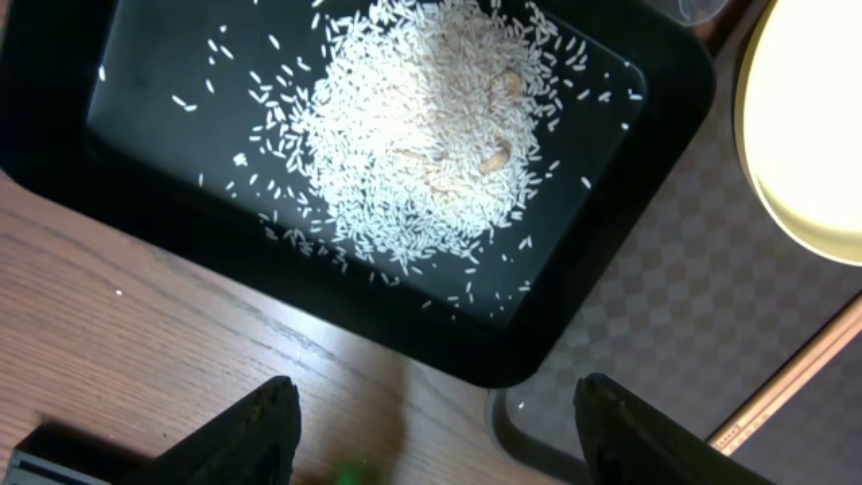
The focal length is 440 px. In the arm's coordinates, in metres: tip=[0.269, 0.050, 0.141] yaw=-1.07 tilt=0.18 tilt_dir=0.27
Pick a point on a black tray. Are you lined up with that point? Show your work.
Black tray: at (109, 155)
Where the gripper would land: (421, 229)
Gap right in the image ≈ -0.161 m
Gap up in the image ≈ 0.039 m
Image right, in the arm's axes = (cos(yaw), sin(yaw)) = (cos(-1.07), sin(-1.07)) = (0.480, -0.877)
Image up, in the arm's axes = (-sin(yaw), cos(yaw)) = (0.877, 0.480)
Move = gap right * image right + gap up * image up = -0.161 * (0.480, -0.877) + 0.039 * (0.877, 0.480) = (-0.043, 0.160) m
Goal = tip + move = (0.269, 0.050) + (-0.043, 0.160) = (0.226, 0.210) m
Length of the move = sqrt((-0.043)^2 + 0.160^2) = 0.166 m
Lined up (within 0.02 m)? 0.166 >= 0.02, so no
